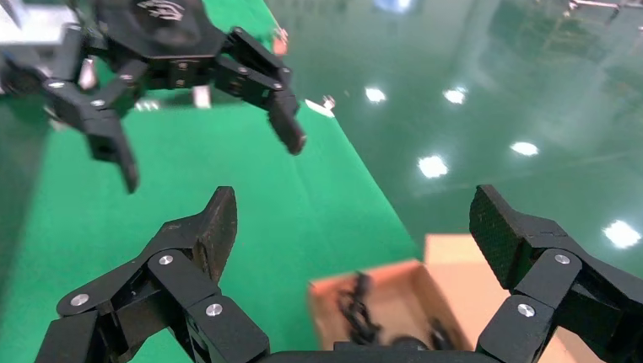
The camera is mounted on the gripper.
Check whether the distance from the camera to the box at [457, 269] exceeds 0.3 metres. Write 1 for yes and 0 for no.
1

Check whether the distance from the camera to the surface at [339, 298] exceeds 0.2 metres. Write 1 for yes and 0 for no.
1

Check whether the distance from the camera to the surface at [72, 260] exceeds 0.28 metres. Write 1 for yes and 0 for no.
1

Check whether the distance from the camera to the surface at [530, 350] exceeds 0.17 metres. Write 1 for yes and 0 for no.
0

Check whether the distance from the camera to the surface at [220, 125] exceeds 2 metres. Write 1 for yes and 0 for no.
0

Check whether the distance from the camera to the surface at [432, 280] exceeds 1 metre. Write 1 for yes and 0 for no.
0

